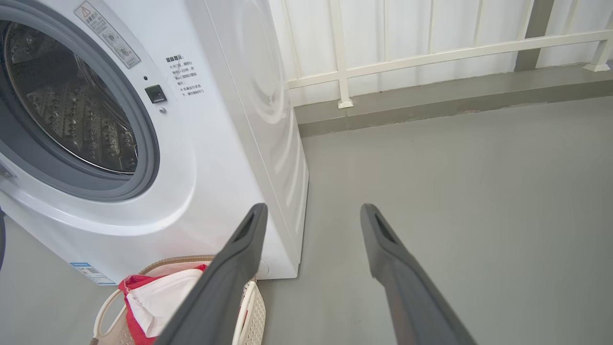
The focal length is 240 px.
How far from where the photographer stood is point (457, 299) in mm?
478

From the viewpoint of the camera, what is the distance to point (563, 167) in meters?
0.693

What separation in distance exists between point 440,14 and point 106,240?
1.430m

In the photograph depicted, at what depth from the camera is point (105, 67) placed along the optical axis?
11.95 inches

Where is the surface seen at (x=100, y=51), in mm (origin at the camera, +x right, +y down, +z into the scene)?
(-264, -177, 293)

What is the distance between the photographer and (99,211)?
1.592 ft

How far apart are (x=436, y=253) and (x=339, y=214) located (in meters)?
0.284

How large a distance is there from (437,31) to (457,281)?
42.78 inches

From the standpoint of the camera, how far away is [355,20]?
1.073 m

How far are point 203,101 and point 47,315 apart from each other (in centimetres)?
88.6

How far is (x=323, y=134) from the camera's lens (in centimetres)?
121.9

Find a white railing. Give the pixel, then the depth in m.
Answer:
(337, 48), 1.085 m

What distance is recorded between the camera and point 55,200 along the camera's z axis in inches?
18.59

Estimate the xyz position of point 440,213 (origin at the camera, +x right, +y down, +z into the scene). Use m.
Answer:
(0.380, 0.068, 0.662)

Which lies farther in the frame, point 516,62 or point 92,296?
point 516,62

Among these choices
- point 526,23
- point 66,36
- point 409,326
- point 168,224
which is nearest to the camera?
point 409,326

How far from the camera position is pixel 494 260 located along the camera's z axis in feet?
1.715

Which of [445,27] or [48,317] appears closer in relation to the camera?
[48,317]
